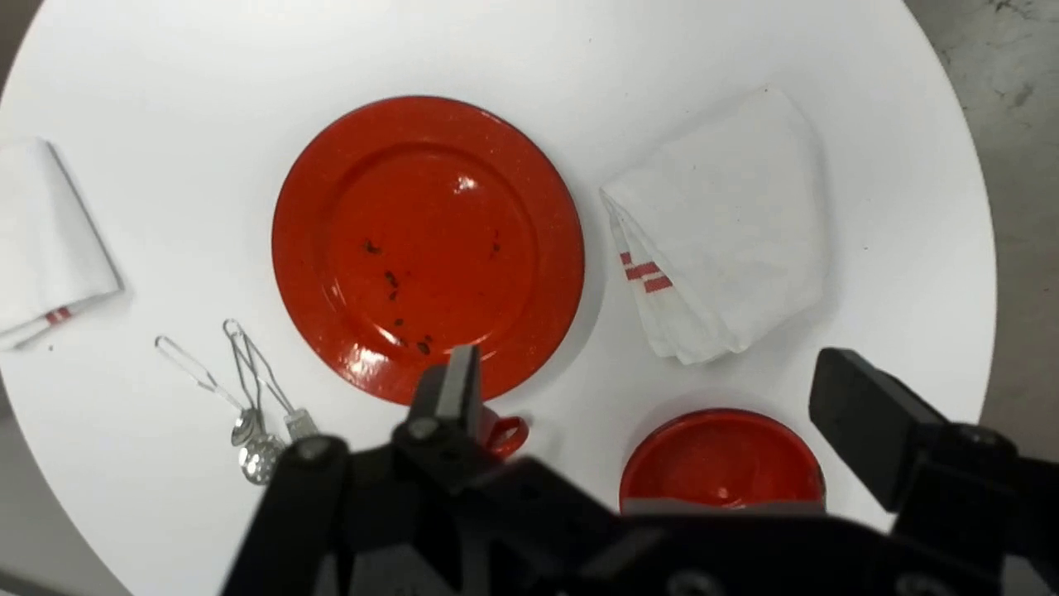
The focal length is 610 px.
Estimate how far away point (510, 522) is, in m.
0.09
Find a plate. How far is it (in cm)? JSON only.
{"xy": [438, 223], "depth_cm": 51.1}
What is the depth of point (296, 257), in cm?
51.9
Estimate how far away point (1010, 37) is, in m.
1.17
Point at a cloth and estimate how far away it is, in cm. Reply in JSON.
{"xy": [732, 223], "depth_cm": 49.2}
